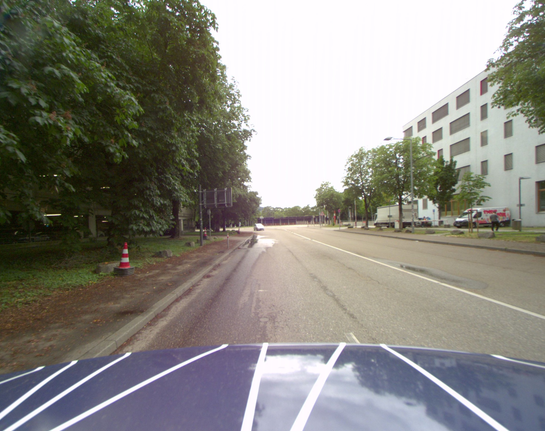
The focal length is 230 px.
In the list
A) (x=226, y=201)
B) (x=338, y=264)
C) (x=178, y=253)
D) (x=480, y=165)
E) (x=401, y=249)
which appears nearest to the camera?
(x=338, y=264)

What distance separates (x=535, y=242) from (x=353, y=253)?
849cm

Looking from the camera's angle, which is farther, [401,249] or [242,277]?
[401,249]

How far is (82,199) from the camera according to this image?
7.72m

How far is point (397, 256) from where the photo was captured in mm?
10184

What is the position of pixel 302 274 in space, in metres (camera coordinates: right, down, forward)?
(0.96, 1.92, 7.30)

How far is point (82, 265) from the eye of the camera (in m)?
7.49

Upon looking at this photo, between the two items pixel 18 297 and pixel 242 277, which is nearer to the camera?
pixel 18 297

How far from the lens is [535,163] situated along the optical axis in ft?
85.7

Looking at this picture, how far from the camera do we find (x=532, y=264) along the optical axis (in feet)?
25.4

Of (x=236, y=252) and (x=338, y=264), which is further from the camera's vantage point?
(x=236, y=252)

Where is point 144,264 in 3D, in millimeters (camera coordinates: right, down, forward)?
(-5051, 1938, 8735)

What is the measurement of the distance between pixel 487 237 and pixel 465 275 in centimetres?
990

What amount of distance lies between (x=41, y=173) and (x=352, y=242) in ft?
54.9

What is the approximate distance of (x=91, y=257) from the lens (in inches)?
358

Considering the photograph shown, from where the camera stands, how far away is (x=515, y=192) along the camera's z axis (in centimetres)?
2788

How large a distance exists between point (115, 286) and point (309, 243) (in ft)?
46.2

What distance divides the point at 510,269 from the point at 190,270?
10230 millimetres

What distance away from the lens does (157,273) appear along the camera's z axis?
24.6ft

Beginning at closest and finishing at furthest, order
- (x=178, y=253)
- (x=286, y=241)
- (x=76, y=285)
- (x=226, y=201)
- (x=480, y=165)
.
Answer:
1. (x=76, y=285)
2. (x=178, y=253)
3. (x=226, y=201)
4. (x=286, y=241)
5. (x=480, y=165)

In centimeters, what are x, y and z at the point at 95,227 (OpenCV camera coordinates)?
(-1201, 87, 1514)

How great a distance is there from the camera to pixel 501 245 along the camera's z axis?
38.1 ft

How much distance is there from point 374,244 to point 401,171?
11.6m
